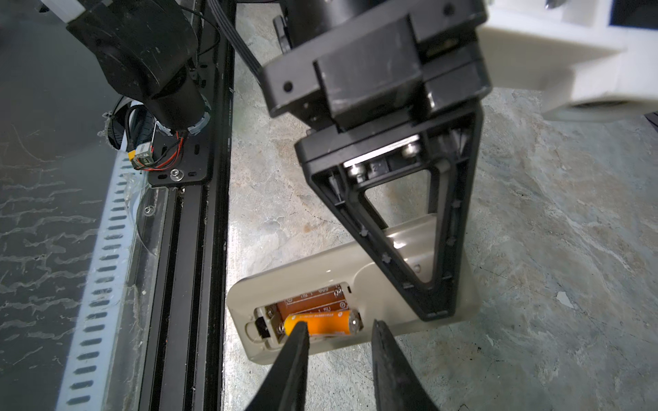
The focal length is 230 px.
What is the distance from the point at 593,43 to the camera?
3.05 inches

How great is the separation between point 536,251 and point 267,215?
349 millimetres

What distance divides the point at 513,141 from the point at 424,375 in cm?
34.3

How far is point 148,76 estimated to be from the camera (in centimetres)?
21.9

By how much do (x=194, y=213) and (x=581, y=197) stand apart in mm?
532

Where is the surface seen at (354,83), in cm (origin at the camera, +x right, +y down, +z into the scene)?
(0.4, -3.1, 6.3)

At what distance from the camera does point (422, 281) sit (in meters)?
0.102

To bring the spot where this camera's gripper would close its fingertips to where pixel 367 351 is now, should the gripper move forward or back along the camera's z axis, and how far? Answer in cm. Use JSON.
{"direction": "back", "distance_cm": 1.9}

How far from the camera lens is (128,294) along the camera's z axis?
243mm

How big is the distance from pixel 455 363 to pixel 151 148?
0.433 m

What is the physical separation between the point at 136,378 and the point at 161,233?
13.3 centimetres

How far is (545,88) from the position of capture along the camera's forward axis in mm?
102

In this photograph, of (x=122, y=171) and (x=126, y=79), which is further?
(x=122, y=171)

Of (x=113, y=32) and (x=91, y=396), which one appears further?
(x=91, y=396)

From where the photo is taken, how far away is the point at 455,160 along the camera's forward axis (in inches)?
3.19

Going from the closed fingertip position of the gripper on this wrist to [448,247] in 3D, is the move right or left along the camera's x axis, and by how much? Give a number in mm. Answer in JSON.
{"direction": "right", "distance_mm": 45}

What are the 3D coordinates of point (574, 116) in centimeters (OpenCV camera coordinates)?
(10.4, -3.5, 10.2)

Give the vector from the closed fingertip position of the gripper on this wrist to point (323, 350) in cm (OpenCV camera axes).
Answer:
(-0.7, 2.3, 2.8)

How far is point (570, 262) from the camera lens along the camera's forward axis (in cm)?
29.8

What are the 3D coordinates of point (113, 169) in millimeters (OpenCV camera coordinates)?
(-287, -40, 295)

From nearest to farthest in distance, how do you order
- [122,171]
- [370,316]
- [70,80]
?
[370,316] → [122,171] → [70,80]

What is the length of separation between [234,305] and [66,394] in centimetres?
23.3

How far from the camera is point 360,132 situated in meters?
0.082

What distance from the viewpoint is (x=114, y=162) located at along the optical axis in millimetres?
298

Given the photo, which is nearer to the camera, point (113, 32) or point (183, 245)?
point (113, 32)

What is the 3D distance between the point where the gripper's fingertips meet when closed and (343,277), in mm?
25

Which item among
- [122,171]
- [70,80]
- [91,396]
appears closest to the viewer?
[91,396]
